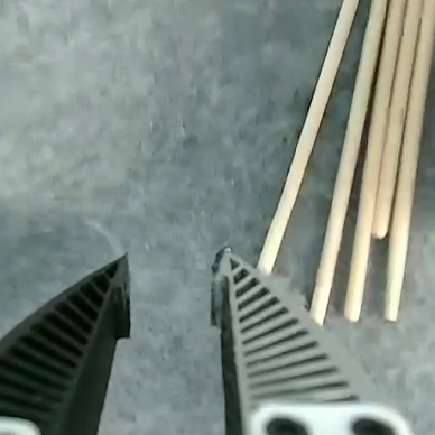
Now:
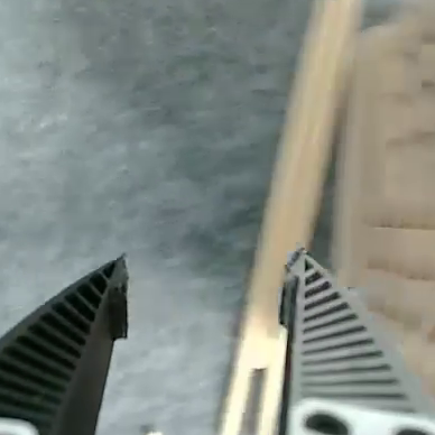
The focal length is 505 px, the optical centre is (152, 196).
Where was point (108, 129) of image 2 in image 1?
[198, 3]
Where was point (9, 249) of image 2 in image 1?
[99, 128]
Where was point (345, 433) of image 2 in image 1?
on the gripper
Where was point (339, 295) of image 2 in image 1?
on the gripper
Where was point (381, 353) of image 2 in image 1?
on the gripper
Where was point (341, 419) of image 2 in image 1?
on the gripper
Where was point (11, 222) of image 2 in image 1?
[101, 101]
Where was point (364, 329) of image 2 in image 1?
on the gripper
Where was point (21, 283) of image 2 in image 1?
[112, 161]
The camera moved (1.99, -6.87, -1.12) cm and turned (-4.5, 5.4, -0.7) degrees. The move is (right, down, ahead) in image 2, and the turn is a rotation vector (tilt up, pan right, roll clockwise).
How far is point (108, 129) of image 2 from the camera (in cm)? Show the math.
In image 1: (198, 3)
Lens distortion: small
Without the rotation = (198, 3) rotated by (4.5, -5.4, 0.7) degrees = (154, -43)
Disparity in y = -43 − 129 = -172 px
Pixels from centre = -43 − 196 = -239 px
Depth = (focal length × move down − pixels from centre × move ahead) / disparity = (505 × (-6.87) − (-239) × (-1.12)) / (-172) = (-3469.35 − 267.68) / (-172) = -3737.03 / (-172) = 21.7 cm
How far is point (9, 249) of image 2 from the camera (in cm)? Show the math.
In image 1: (99, 128)
Lens distortion: small
Without the rotation = (99, 128) rotated by (4.5, -5.4, 0.7) degrees = (50, 85)
Disparity in y = 85 − 249 = -164 px
Pixels from centre = 85 − 196 = -111 px
Depth = (focal length × move down − pixels from centre × move ahead) / disparity = (505 × (-6.87) − (-111) × (-1.12)) / (-164) = (-3469.35 − 124.32) / (-164) = -3593.67 / (-164) = 21.9 cm
